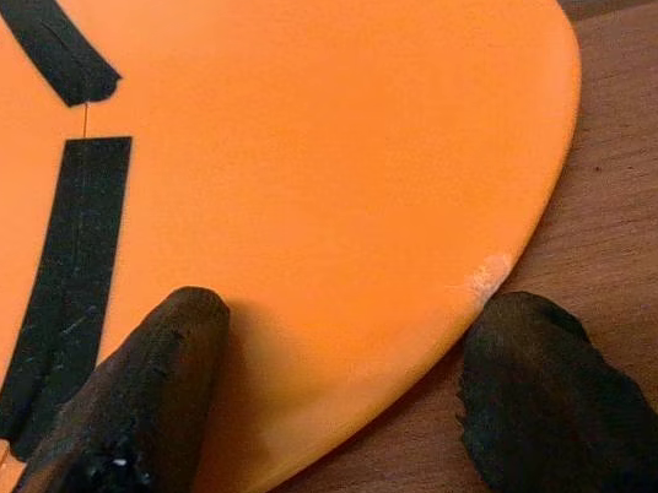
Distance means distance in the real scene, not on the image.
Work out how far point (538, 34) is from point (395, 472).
About 11.5 cm.
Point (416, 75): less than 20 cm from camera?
Yep.
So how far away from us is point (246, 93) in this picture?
About 14.2 cm.
